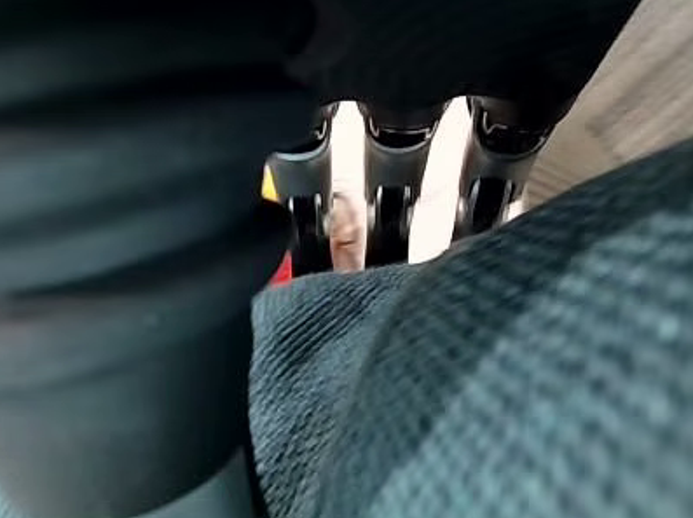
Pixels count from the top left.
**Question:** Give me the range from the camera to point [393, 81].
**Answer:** 84 mm

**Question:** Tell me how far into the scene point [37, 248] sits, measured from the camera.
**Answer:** 48 mm

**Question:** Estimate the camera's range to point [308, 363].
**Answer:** 110 mm

